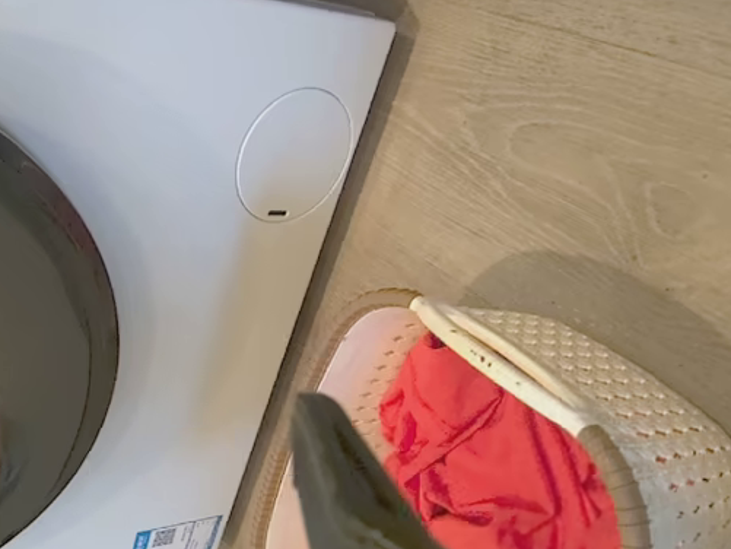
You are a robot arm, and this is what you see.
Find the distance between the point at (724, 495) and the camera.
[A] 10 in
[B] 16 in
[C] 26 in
B
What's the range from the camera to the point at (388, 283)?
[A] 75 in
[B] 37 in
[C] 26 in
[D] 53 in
C
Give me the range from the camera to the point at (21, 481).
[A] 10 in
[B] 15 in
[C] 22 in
C
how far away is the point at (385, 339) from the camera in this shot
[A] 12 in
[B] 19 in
B
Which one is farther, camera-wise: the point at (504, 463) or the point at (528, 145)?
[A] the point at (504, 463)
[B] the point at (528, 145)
B
